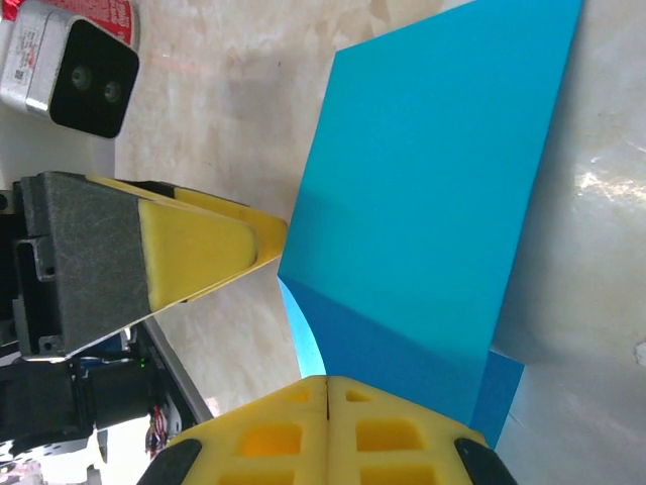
Input: What does the arm have to do, in the gripper's frame, to bring its fingertips to the paper at (434, 192) (mm)?
Output: right by 32, up by 36, forward by 43
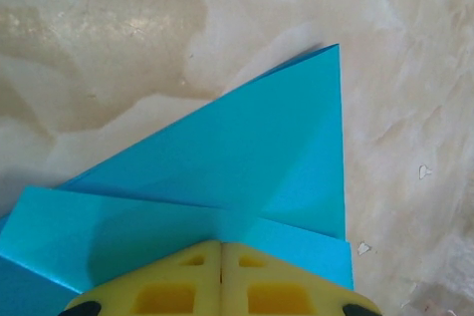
Input: What does the arm have to do, in the gripper's frame, to bring its fingertips to the paper plane at (234, 156) (mm)?
Output: right by 3, up by 25, forward by 8
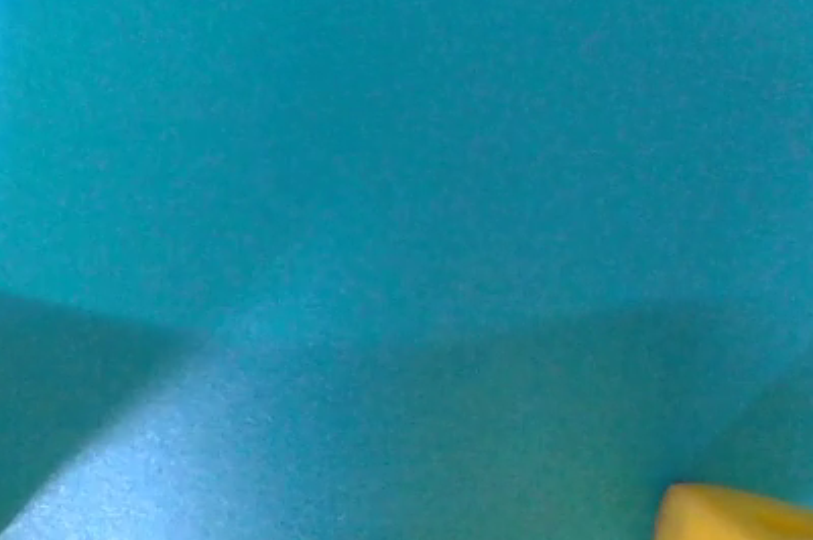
Input: What does the arm have to do, in the gripper's frame, to bring its fingertips to the turquoise sheet at (338, 100) (mm)?
Output: right by 2, up by 50, forward by 1
